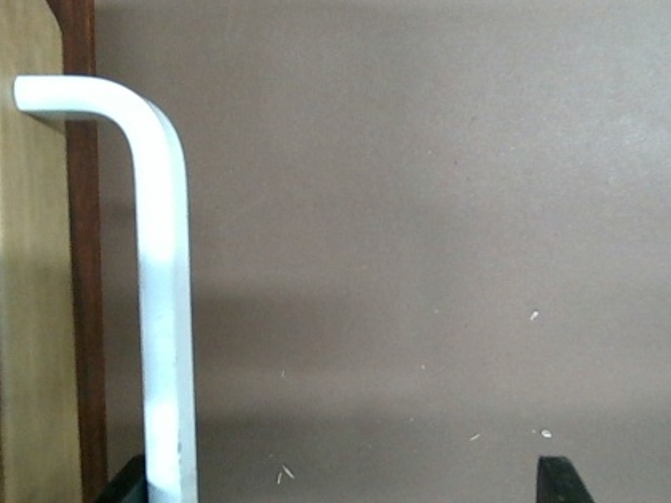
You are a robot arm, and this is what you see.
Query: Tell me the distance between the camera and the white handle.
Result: 13.6 centimetres
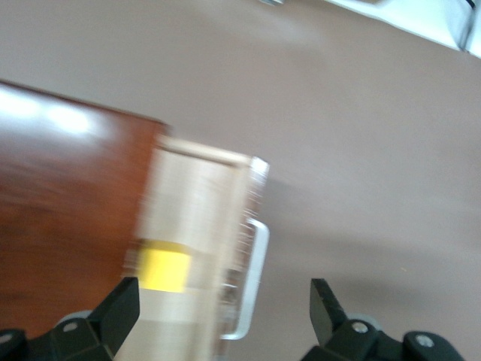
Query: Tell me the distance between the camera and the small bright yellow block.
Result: 36.8 centimetres
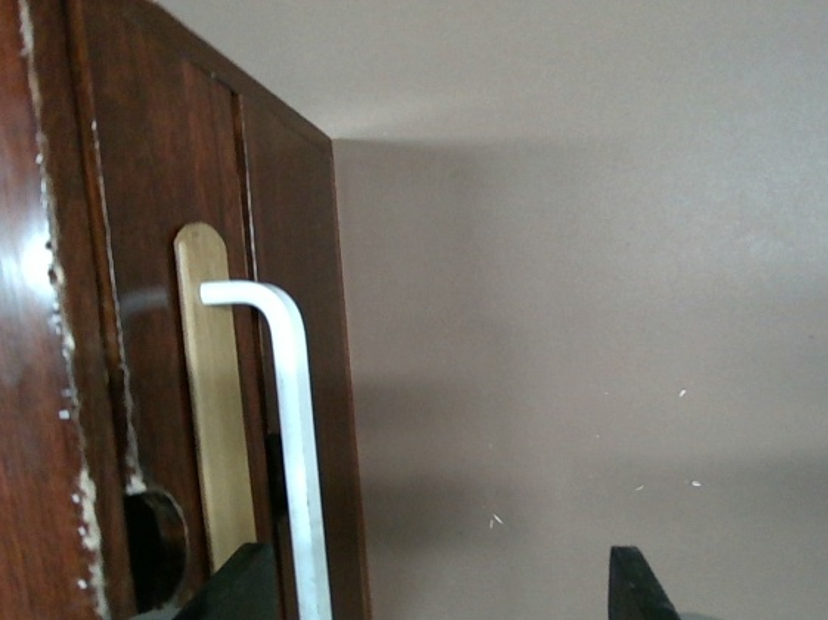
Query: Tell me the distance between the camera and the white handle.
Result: 18.8 centimetres
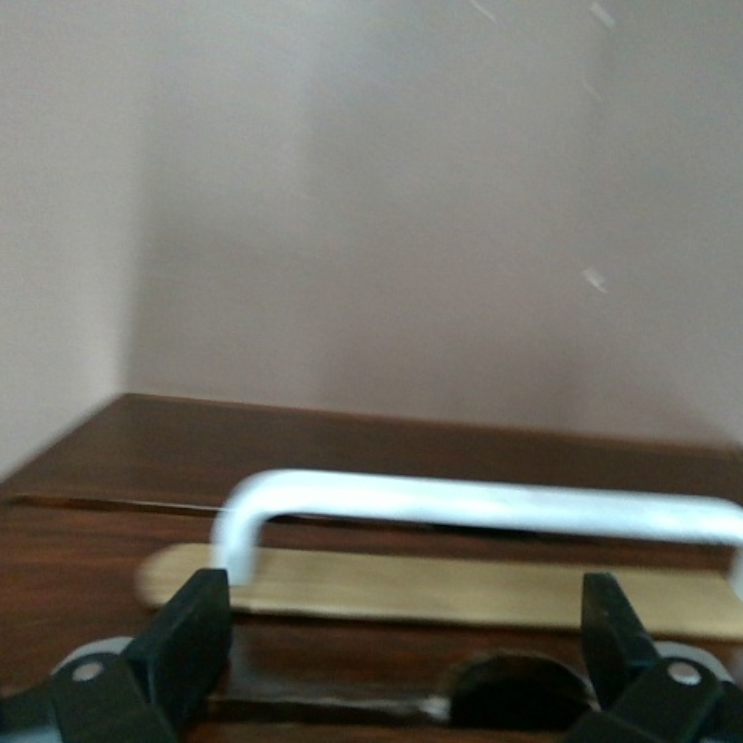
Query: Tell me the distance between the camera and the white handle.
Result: 16.9 centimetres
